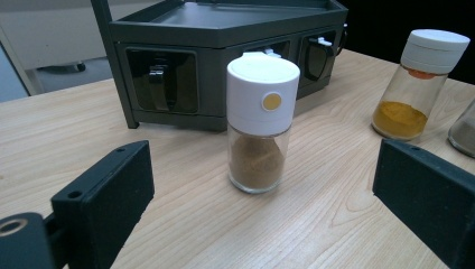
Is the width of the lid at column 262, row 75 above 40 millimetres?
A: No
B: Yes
B
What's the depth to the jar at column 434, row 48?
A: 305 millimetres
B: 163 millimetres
A
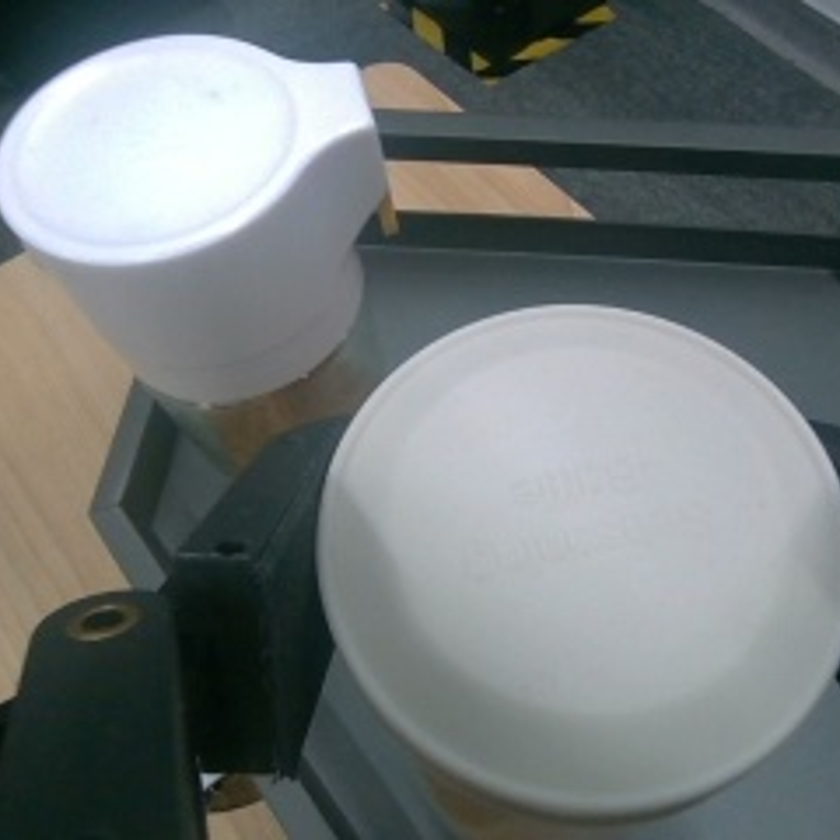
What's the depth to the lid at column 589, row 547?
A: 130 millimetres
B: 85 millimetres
B
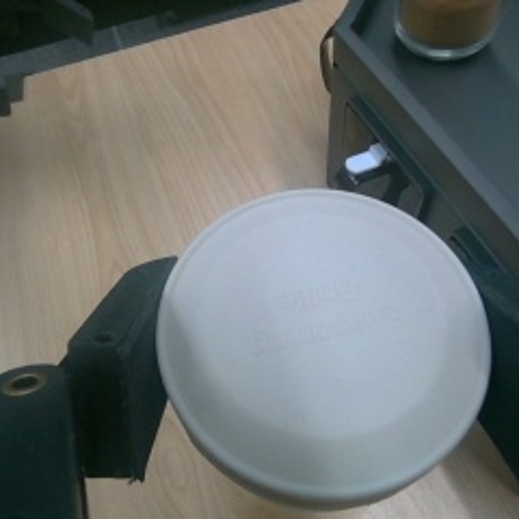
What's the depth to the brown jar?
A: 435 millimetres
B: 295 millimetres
B
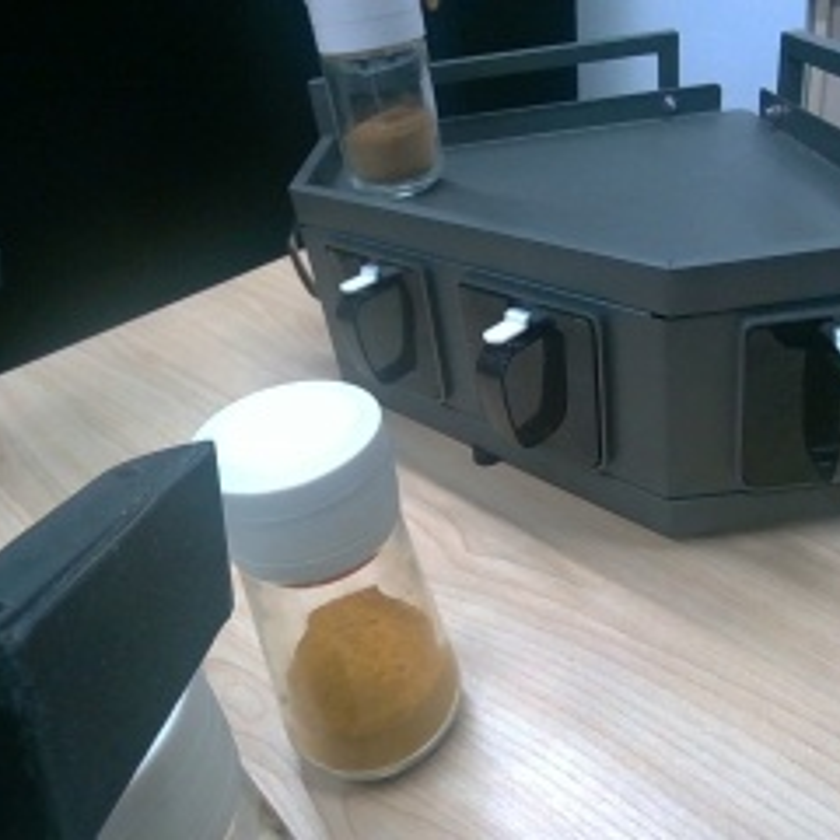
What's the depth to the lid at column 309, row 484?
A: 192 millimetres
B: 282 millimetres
A
